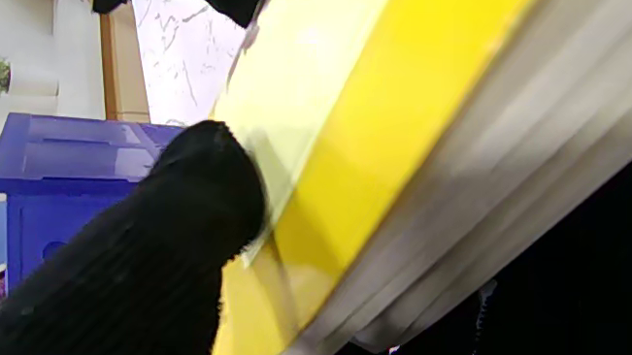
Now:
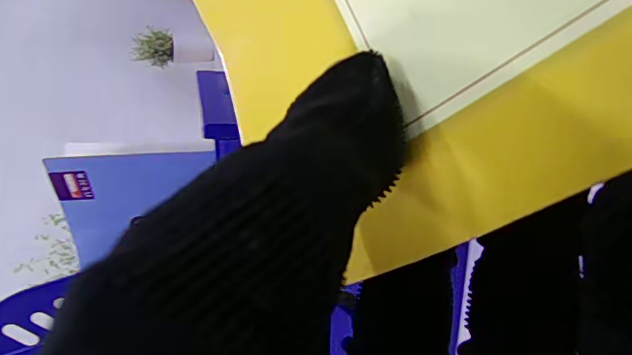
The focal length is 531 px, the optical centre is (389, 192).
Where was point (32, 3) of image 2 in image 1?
out of view
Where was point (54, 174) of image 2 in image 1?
out of view
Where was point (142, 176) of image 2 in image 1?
out of view
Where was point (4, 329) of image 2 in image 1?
out of view
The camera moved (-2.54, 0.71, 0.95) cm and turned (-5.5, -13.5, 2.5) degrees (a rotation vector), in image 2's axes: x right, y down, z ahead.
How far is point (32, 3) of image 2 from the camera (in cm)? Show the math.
In image 1: out of view, so can't triangulate
Estimated depth ~ 89.9 cm
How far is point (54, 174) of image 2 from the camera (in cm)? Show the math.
In image 1: out of view, so can't triangulate
Estimated depth ~ 32.2 cm
